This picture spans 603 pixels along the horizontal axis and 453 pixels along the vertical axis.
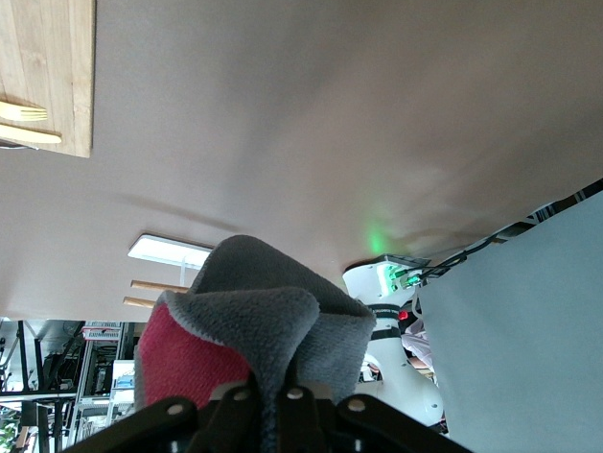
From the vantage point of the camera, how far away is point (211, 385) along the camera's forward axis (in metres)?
0.143

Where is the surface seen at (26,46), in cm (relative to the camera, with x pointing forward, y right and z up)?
(37.4, -27.9, 18.2)

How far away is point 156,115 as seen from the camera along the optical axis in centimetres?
47.7

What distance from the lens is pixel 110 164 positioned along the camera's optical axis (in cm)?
55.4

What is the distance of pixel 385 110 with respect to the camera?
1.638 ft

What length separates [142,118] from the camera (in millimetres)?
480

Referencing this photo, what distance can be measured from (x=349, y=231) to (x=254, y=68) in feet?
1.506

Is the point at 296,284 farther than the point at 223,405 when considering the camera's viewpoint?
Yes

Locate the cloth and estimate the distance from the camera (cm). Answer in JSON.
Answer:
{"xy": [247, 306], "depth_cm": 14.9}

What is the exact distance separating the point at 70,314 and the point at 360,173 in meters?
1.107

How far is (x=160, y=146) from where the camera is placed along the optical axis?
1.731 ft

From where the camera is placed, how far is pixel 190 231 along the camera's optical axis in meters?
0.758

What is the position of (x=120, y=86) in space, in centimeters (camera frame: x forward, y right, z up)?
(43.6, -21.4, 16.5)

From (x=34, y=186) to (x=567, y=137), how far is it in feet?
2.780

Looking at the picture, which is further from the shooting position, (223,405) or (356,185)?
(356,185)

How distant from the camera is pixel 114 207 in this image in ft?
2.158

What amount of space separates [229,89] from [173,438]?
415mm
